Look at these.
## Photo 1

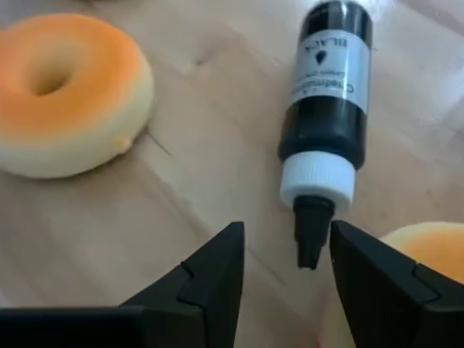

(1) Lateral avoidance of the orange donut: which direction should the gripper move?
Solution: Right.
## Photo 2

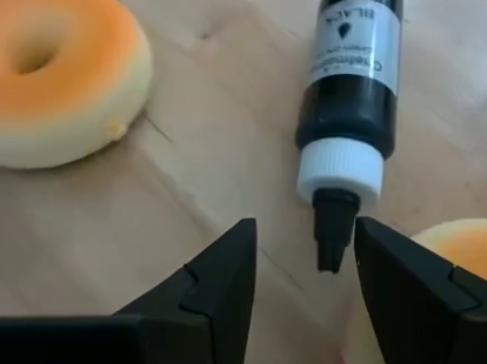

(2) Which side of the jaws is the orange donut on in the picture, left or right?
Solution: Left.
